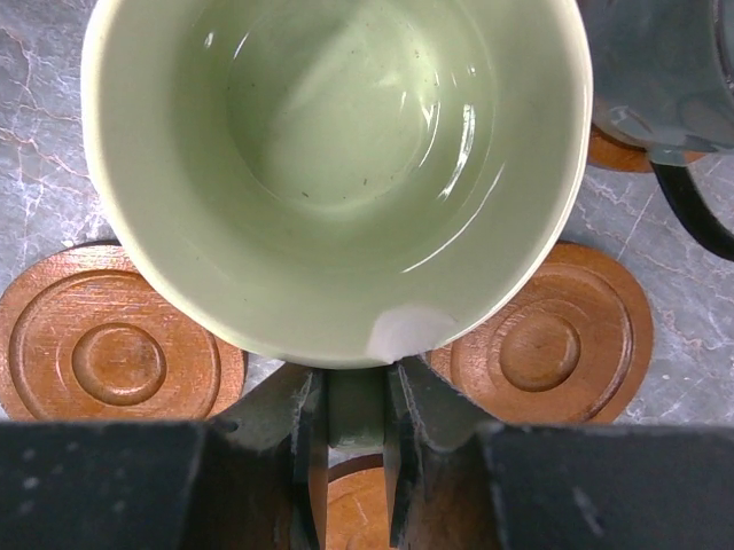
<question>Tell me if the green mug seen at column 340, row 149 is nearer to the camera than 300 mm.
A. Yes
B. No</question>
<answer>A</answer>
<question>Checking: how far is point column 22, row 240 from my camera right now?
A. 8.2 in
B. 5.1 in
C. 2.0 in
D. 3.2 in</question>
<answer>A</answer>
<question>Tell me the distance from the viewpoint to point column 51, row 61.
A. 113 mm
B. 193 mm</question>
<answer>B</answer>
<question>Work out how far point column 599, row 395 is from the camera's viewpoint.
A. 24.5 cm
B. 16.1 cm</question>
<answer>A</answer>
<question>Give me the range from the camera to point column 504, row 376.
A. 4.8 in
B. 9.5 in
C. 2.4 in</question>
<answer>B</answer>
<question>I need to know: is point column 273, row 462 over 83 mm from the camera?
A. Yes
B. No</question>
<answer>B</answer>
